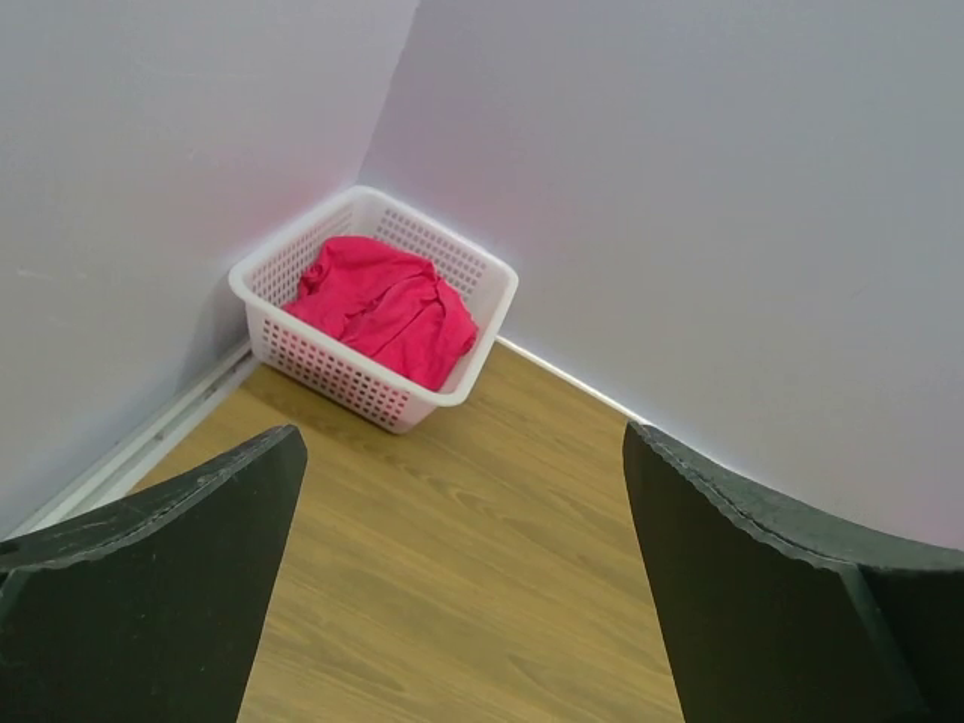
Operator: Is the basket near (289, 345) narrow enough to grasp if the fingers open to 0.1 m?
Robot: No.
Operator: how far and which way, in camera directions (left/right, up/down, forward/back), is the basket near (289, 345) from the red cloth near (377, 297)? (Unit: m) Use signs: + is right and down and forward.
Robot: (-0.065, 0.063, -0.123)
